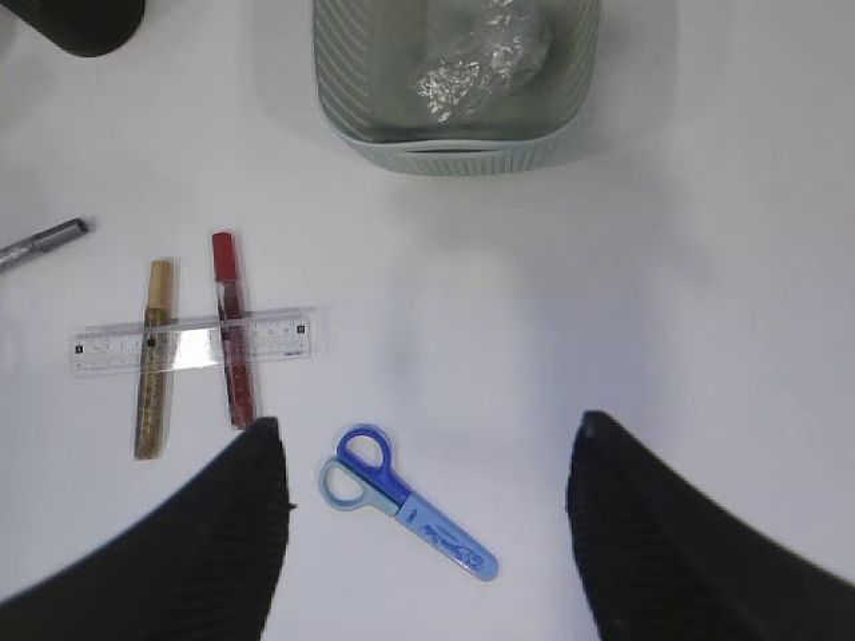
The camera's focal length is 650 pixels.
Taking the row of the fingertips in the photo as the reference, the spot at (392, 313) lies above it.
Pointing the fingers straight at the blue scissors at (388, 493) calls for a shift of 1.9 cm to the left and 20.7 cm down.
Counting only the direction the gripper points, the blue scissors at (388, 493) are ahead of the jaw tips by 22.0 cm.
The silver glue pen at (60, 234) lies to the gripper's left.
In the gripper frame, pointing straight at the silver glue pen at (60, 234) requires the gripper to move down.
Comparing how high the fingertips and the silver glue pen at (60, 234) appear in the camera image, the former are lower.
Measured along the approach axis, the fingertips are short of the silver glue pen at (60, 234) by 34.0 cm.
